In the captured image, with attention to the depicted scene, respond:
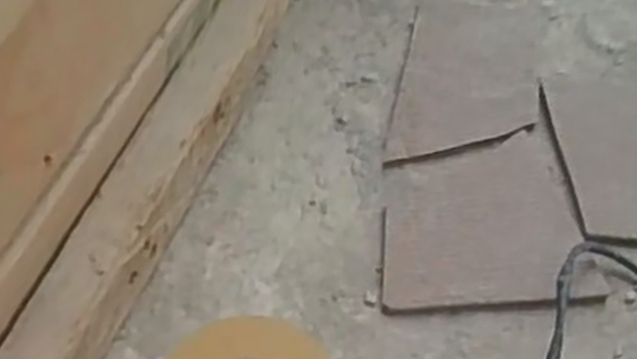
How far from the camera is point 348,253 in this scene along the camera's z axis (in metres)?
0.712

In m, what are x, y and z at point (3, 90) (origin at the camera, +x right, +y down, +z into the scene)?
(-0.161, -0.046, 0.502)

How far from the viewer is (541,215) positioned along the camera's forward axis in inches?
28.10

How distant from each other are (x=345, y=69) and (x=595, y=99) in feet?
0.677

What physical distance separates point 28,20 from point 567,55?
0.478 meters

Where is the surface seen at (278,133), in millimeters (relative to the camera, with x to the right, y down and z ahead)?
(-31, -37, 777)

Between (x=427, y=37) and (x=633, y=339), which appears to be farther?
(x=427, y=37)

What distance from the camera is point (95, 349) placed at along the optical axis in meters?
0.656

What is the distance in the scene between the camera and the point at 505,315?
68.3cm

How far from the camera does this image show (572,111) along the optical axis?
0.775m

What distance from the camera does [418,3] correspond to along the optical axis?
0.846 metres

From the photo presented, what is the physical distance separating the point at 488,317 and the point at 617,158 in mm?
171

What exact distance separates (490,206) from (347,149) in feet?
0.406

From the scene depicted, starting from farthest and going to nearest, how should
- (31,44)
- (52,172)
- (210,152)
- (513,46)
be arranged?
(513,46), (210,152), (52,172), (31,44)

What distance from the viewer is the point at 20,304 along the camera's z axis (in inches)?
24.47

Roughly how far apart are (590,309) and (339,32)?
0.317 metres

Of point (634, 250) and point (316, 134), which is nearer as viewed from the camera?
point (634, 250)

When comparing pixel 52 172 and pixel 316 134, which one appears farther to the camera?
pixel 316 134

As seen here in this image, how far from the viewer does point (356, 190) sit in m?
0.742

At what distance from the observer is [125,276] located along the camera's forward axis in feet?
2.161

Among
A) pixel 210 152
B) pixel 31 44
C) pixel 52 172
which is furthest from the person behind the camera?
pixel 210 152

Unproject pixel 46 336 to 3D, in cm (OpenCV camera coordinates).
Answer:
(-17.0, 9.8, 61.3)

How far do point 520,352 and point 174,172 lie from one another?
0.272m
